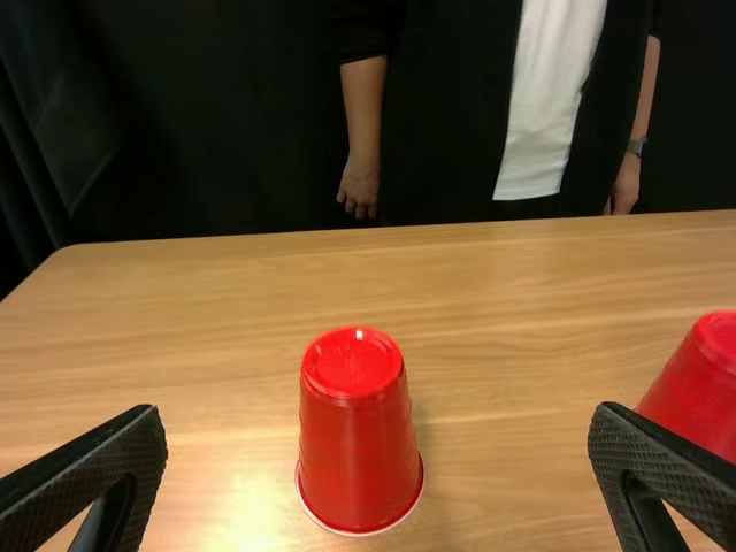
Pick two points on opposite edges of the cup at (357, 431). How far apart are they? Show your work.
True span ≈ 7.4 cm
Opposite edges: (300, 431), (414, 431)
Span in pixels = 414 - 300 = 114 px
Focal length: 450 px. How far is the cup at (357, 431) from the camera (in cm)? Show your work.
Depth = focal length * true span / span in pixels = 450 * 7.4 / 114 = 29.2 cm
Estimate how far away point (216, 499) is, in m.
0.319
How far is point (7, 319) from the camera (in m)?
0.497
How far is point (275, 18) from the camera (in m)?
0.632
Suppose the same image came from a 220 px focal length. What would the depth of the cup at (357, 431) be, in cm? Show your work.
Depth = focal length * true span / span in pixels = 220 * 7.4 / 114 = 14.3 cm
